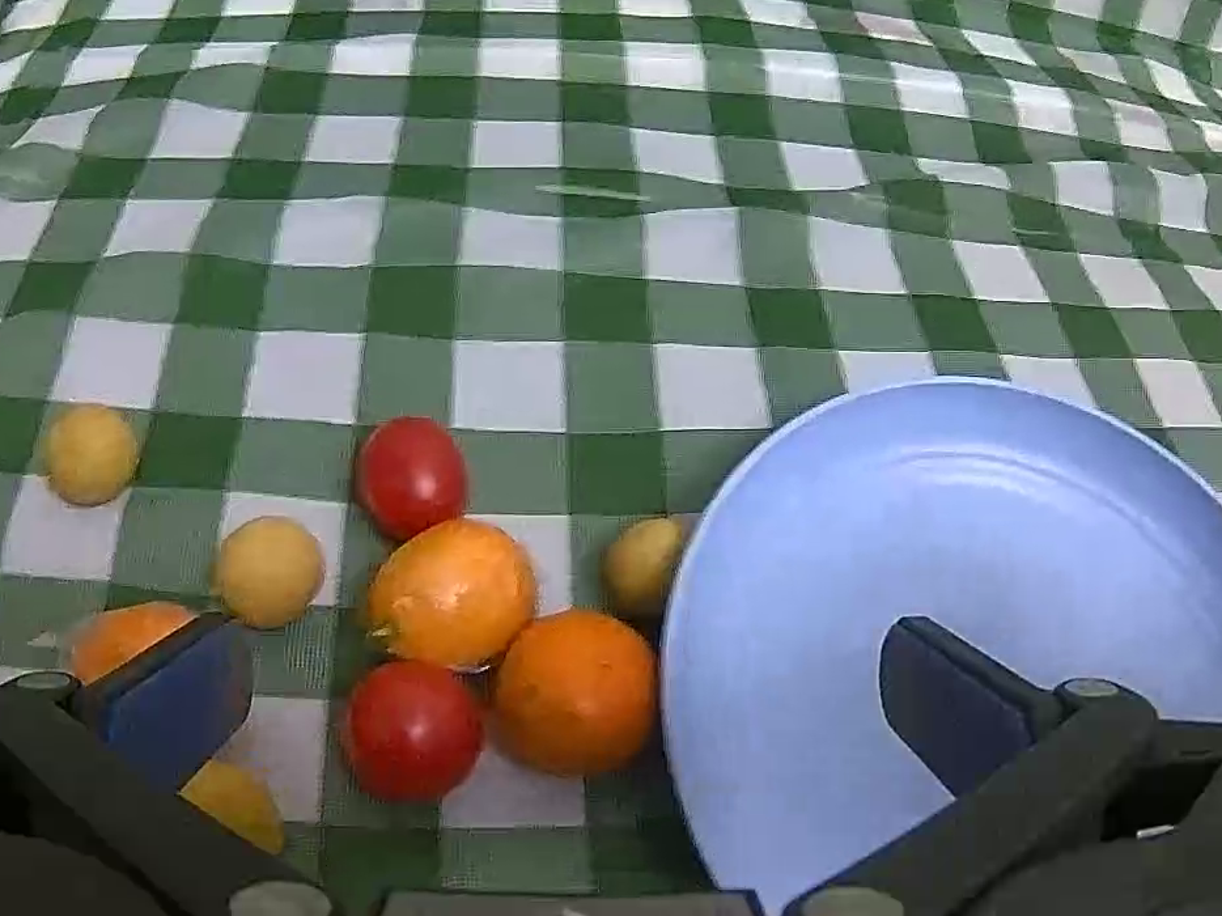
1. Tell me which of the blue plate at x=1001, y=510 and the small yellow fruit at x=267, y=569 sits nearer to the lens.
small yellow fruit
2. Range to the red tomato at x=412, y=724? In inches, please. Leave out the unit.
7.8
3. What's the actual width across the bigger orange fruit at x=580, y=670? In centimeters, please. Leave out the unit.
3.6
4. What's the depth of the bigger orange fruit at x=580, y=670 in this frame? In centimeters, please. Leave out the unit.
20.7
